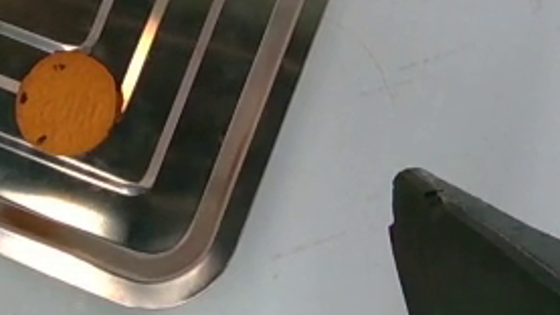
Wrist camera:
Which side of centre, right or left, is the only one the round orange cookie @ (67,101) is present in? Left
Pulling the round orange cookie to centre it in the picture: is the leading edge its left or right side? Right
